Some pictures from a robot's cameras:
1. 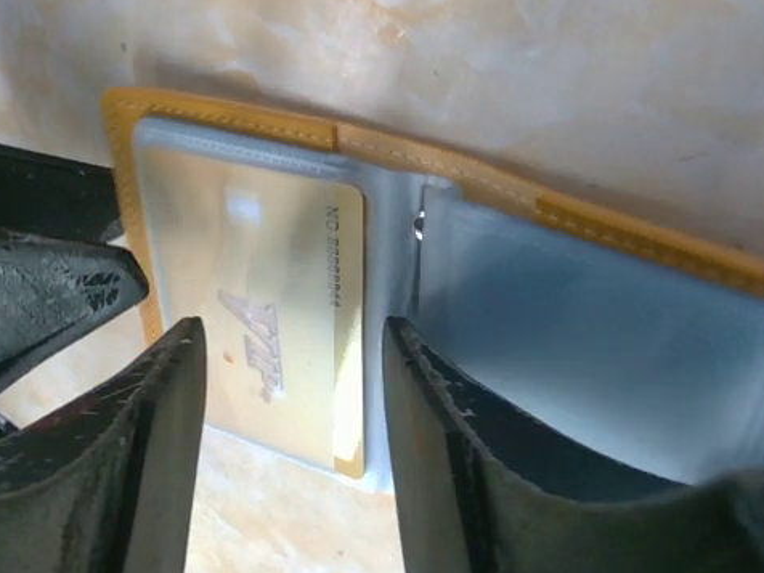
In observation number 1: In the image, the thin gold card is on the left.
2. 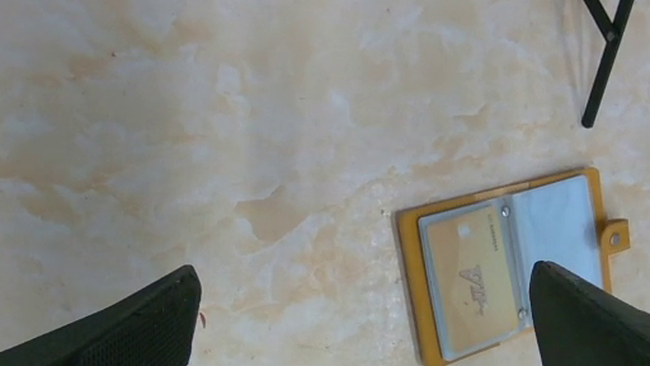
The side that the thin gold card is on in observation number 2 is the right.
